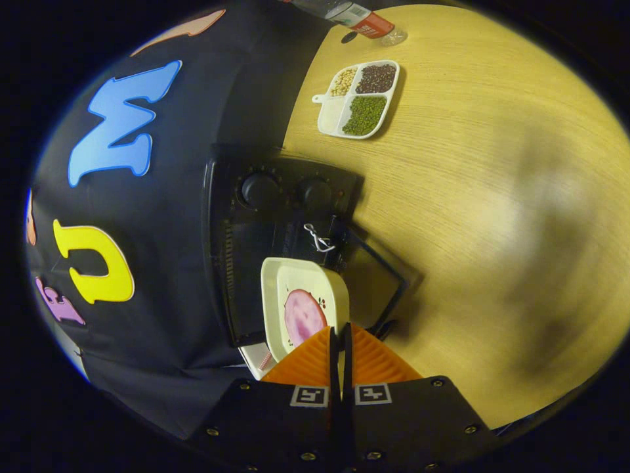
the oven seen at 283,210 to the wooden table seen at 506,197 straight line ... 23 cm
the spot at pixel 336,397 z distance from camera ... 6 cm
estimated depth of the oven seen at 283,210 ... 23 cm
